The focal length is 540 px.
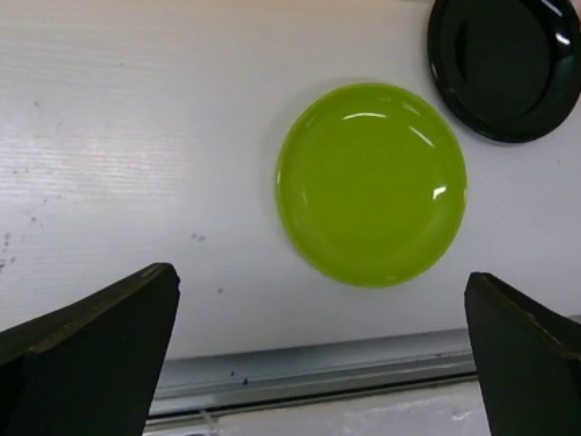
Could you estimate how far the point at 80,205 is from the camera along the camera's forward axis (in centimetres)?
36.4

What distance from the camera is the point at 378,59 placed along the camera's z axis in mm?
408

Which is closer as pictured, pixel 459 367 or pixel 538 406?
pixel 538 406

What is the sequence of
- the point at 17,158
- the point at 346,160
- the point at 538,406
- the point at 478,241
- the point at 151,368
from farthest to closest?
the point at 478,241 > the point at 346,160 > the point at 17,158 > the point at 151,368 > the point at 538,406

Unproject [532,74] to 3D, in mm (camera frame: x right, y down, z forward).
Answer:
(205, -122, 434)

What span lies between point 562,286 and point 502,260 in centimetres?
6.7

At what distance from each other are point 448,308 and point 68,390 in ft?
1.211

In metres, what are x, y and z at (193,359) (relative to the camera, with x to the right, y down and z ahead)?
(-0.067, 0.098, 0.380)

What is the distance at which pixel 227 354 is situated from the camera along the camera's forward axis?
385 mm

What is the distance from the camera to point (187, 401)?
379 mm

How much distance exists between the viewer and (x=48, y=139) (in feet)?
1.178

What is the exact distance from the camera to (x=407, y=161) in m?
0.408

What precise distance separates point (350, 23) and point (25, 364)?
371 mm

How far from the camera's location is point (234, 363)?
15.21 inches

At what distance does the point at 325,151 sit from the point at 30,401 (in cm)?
32.5

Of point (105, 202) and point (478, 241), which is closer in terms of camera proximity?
point (105, 202)

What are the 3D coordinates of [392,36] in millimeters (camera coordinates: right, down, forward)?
(80, -142, 411)

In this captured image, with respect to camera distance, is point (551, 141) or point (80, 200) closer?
point (80, 200)

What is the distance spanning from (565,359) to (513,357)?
2.5 cm

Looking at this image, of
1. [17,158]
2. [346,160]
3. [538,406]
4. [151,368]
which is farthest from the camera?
[346,160]

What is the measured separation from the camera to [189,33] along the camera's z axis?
1.238ft

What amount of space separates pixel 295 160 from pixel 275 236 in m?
0.057

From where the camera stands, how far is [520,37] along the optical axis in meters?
0.432
